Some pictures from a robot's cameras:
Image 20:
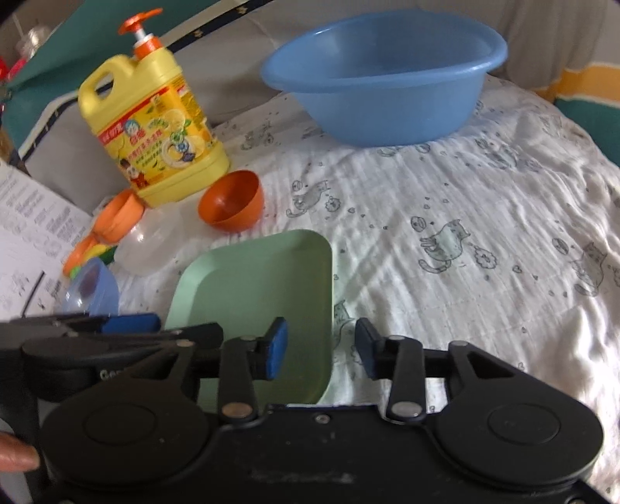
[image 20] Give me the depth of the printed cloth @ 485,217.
around 7.3 inches
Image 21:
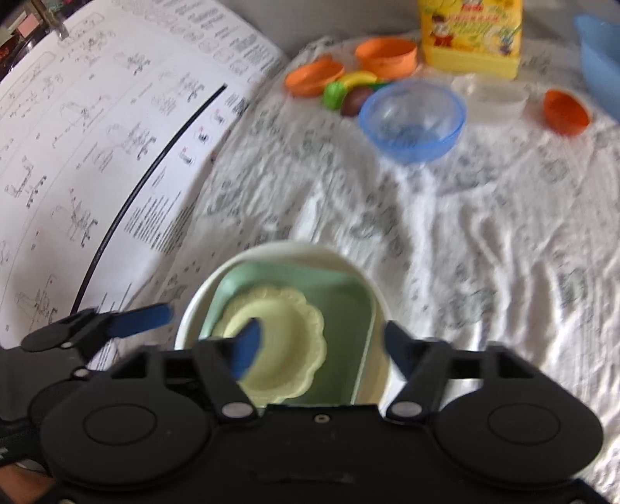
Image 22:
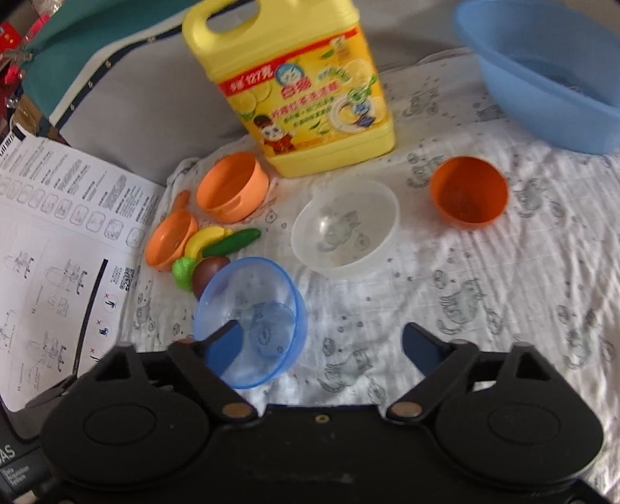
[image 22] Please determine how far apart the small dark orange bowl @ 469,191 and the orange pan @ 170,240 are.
around 14.8 inches
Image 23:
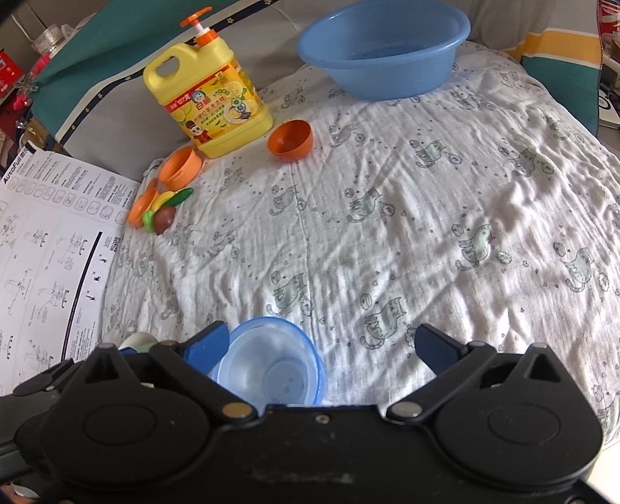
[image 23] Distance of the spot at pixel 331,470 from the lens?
around 1.6 inches
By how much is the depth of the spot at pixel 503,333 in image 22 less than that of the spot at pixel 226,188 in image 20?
3.9 inches
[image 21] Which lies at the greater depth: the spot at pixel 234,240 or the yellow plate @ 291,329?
the spot at pixel 234,240
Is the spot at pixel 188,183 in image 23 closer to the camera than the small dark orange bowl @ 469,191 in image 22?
no
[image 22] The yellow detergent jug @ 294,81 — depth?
around 8.6 inches
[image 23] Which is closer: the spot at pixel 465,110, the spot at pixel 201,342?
the spot at pixel 201,342
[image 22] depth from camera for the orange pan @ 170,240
around 14.6 inches
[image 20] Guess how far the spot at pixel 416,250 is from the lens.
around 7.5 inches
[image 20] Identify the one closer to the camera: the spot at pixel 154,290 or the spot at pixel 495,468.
the spot at pixel 495,468
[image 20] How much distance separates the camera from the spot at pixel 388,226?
around 8.3 inches
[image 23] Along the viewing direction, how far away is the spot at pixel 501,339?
around 7.3 inches
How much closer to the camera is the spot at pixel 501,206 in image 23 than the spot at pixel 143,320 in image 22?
3.7 inches
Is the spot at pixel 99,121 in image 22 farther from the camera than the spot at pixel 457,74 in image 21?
yes
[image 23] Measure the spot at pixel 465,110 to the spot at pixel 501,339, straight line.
around 11.3 inches
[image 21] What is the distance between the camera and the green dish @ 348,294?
around 8.4 inches
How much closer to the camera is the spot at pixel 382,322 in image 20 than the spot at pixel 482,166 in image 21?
3.1 inches
